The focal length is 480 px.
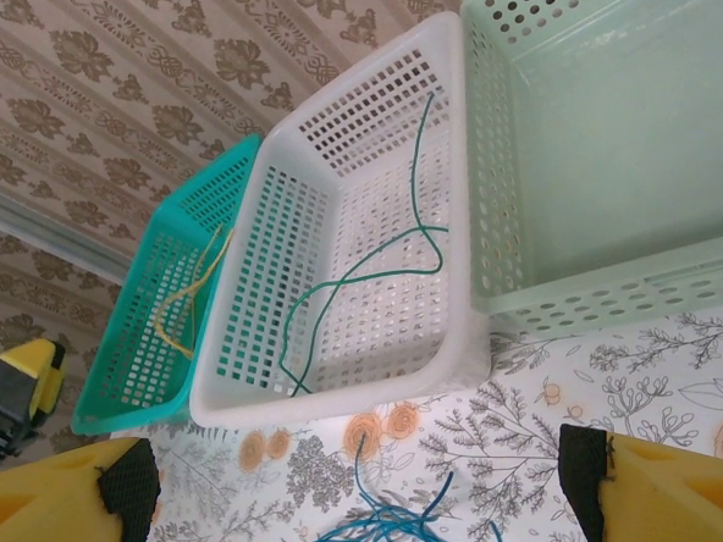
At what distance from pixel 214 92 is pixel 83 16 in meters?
0.16

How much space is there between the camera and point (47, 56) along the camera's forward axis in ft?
1.90

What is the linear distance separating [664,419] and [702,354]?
0.138 ft

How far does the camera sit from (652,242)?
31.0 cm

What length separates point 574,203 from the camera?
36.3 centimetres

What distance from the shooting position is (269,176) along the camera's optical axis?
1.754 feet

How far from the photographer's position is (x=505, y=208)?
352 mm

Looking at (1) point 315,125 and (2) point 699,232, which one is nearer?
(2) point 699,232

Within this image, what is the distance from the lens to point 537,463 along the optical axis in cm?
29.5

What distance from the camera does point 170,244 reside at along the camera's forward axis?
71.2cm

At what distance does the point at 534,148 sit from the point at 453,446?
25.7cm

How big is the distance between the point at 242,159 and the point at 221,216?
12.4cm

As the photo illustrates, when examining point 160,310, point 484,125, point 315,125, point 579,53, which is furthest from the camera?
point 160,310

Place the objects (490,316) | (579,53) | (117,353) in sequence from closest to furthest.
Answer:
1. (490,316)
2. (579,53)
3. (117,353)

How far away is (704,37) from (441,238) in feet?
0.80

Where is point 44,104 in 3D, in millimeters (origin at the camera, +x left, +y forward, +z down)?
(429, 634, -225)

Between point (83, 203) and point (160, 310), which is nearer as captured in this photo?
point (160, 310)

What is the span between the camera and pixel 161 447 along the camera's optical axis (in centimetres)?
59.6

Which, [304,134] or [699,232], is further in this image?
[304,134]

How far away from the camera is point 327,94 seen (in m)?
0.50

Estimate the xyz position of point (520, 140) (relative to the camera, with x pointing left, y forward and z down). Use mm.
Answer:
(-142, 428, -116)

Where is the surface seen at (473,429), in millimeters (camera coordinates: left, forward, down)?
(-78, 333, 111)

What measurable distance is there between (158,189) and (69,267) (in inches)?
9.77
